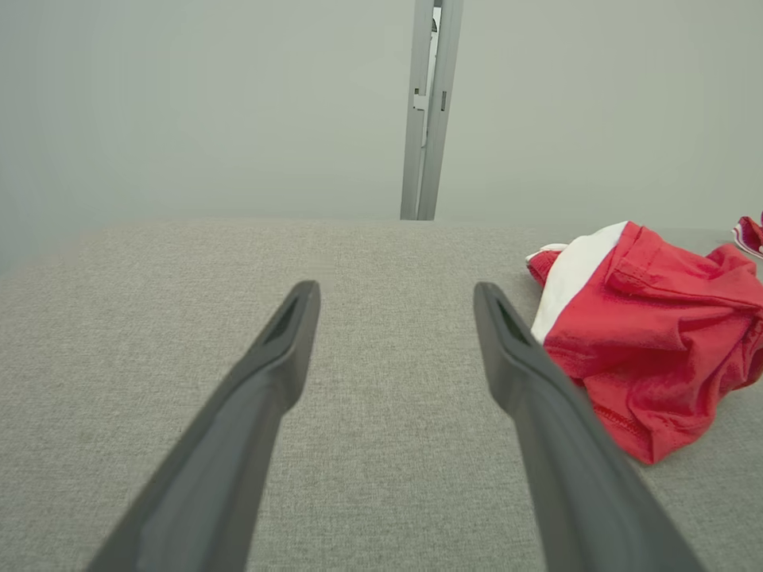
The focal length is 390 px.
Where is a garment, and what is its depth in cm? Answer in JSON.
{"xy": [658, 333], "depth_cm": 22.3}
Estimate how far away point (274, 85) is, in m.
0.70
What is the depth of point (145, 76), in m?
0.67
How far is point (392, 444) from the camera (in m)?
0.22
